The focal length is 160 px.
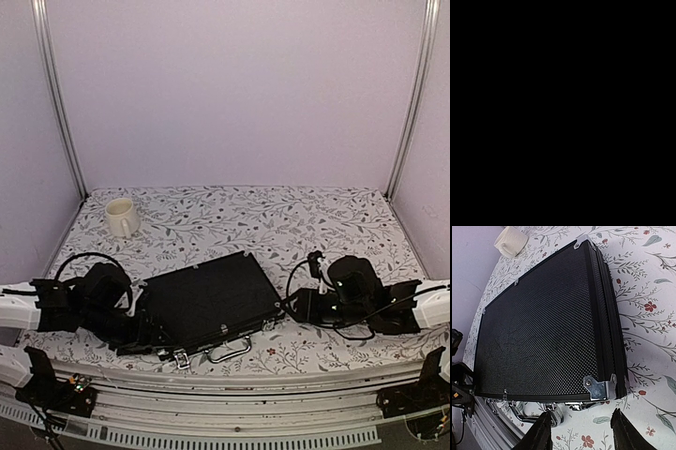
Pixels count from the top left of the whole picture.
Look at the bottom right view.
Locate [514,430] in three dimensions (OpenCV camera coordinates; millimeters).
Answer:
(-102, 182, 268)

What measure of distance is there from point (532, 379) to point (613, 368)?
89 millimetres

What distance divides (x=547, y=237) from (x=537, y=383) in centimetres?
40.1

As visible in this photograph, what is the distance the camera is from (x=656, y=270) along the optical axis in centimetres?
17.0

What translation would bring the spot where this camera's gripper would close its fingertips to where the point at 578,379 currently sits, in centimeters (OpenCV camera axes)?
(0.2, -1.6, 3.9)

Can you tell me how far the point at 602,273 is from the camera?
17.2cm

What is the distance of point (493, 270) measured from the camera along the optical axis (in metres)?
0.63

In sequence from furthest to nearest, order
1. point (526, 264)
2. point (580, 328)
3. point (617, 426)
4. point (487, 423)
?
1. point (526, 264)
2. point (487, 423)
3. point (580, 328)
4. point (617, 426)

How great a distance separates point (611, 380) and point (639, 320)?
9.1 cm

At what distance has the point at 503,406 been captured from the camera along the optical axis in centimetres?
30.5

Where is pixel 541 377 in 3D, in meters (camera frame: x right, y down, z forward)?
(-0.024, 0.041, 0.162)

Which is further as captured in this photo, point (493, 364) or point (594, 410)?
point (493, 364)

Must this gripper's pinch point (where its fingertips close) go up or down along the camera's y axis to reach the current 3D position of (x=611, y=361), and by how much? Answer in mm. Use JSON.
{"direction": "up", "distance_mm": 32}

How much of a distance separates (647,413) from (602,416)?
5.5 cm

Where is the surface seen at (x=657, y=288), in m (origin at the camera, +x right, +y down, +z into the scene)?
(0.113, -0.061, 0.164)

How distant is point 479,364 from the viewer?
0.28 metres

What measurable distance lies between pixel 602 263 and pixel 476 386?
1.010 feet

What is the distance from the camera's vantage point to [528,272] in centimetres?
24.4

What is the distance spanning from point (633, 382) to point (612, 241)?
22.8 centimetres

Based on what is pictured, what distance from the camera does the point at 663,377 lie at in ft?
0.45

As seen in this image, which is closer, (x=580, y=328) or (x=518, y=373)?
(x=580, y=328)

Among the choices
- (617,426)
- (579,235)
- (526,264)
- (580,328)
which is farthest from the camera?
(526,264)

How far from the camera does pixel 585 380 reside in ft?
0.42

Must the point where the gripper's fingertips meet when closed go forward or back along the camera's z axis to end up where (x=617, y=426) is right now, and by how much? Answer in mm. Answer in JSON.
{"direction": "back", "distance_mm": 17}

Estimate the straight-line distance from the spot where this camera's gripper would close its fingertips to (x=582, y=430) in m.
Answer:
0.11

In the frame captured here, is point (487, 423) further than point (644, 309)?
Yes

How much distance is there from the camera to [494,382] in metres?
0.23
